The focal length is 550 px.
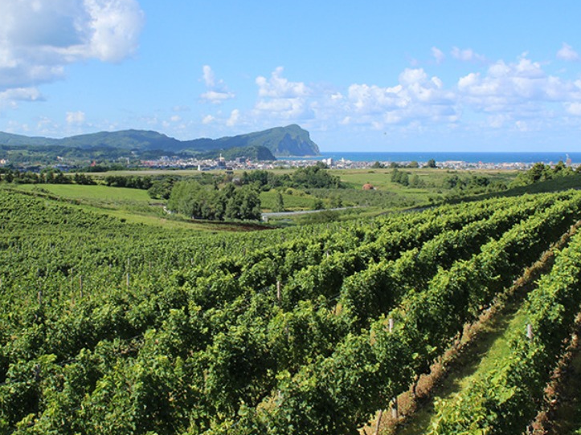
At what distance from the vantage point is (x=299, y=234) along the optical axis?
1730 inches

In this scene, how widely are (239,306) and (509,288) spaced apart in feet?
37.4

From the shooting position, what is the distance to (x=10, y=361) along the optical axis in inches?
461

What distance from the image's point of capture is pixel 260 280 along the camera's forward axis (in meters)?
22.6

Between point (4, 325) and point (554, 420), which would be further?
point (4, 325)

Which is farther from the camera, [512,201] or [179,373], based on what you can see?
[512,201]

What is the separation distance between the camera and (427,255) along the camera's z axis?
23068mm

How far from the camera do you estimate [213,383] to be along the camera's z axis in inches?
433

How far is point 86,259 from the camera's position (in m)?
34.6

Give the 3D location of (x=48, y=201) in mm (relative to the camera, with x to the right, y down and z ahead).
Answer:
(-30500, -1945, 66522)

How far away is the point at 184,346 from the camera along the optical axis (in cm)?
1358

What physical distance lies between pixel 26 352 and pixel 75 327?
71.1 inches

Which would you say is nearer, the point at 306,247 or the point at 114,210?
the point at 306,247

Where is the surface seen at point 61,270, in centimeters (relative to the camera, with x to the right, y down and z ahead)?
(-1434, 331, 3318)

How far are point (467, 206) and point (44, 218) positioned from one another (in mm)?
42423

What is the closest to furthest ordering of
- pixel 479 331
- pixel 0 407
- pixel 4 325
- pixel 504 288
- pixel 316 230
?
1. pixel 0 407
2. pixel 4 325
3. pixel 479 331
4. pixel 504 288
5. pixel 316 230

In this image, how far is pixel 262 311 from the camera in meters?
16.7

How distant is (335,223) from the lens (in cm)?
4895

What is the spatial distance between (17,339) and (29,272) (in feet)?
57.9

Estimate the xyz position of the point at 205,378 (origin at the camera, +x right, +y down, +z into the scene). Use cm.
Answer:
(-187, 350, 1187)

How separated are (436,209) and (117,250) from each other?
26.8m

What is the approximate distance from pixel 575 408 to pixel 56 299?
2070 centimetres

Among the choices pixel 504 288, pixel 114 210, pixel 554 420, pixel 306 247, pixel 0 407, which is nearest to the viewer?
pixel 0 407
